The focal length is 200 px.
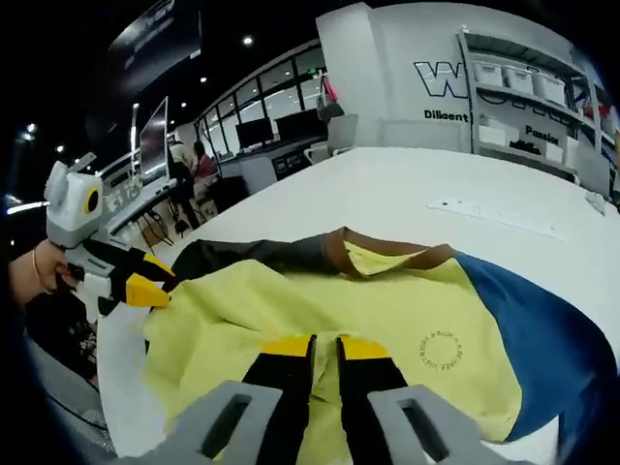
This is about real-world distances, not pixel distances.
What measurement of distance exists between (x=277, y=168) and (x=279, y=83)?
2.506 meters

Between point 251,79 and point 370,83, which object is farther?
point 251,79

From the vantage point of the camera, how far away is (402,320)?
0.497 ft

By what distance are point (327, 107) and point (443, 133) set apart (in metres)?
1.781

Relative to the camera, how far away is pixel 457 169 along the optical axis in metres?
0.467

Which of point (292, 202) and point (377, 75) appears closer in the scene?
point (292, 202)

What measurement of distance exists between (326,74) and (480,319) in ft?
9.401

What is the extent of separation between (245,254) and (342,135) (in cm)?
207.2

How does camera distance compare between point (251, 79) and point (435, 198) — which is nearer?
point (435, 198)

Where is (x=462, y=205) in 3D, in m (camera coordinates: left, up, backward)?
(-0.244, 0.064, -0.290)

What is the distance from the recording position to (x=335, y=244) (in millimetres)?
203

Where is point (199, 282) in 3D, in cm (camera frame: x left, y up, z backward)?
(12.4, -4.0, -17.8)

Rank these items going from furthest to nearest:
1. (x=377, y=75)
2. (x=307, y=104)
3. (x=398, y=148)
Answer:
(x=307, y=104) > (x=377, y=75) > (x=398, y=148)

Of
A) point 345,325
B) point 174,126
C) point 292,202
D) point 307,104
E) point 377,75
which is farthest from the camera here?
point 174,126

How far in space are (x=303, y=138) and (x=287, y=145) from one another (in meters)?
0.431

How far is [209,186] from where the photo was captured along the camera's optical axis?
2.481 m

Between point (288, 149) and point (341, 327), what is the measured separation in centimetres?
216.9

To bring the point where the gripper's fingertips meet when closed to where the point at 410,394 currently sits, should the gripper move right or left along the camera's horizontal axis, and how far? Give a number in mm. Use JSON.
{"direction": "right", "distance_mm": 19}

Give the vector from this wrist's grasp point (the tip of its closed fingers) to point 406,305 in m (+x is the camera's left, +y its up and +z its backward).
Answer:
(-0.063, 0.000, -0.035)

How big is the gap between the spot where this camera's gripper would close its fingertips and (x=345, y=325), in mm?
36

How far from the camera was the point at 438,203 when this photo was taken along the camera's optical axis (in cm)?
30.9

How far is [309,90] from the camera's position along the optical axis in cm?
281.4

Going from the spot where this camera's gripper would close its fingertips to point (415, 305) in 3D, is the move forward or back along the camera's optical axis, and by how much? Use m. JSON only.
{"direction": "forward", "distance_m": 0.032}

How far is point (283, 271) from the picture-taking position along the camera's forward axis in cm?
23.5

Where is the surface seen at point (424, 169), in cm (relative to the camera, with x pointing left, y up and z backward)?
(-28.5, 20.4, -48.9)

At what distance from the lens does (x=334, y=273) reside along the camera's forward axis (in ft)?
0.699

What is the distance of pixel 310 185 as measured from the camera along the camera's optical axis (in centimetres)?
51.1
